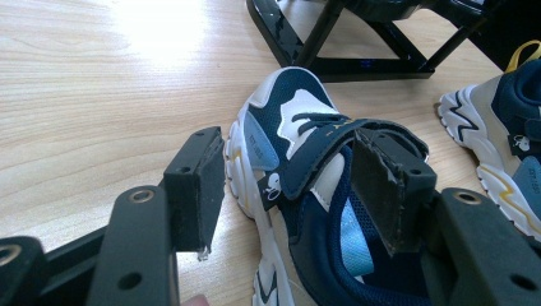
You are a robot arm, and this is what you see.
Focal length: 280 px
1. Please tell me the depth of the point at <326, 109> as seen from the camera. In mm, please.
roughly 199 mm
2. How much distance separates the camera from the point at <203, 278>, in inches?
roughly 6.3 in
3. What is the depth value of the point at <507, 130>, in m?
roughly 0.297 m
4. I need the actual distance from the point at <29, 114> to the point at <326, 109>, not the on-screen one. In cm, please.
roughly 19.5 cm
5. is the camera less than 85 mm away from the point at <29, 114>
no
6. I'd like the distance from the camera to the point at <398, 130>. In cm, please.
roughly 14.6 cm
